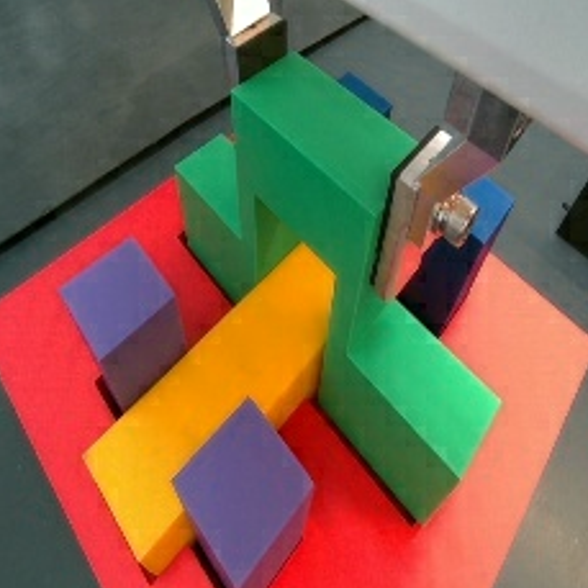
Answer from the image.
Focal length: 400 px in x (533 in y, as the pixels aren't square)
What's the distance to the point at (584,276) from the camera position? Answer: Roughly 308 millimetres
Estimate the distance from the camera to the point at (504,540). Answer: Roughly 167 millimetres
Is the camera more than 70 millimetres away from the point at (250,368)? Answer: Yes
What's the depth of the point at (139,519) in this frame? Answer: Roughly 134 millimetres
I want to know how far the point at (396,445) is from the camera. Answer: Roughly 154 millimetres
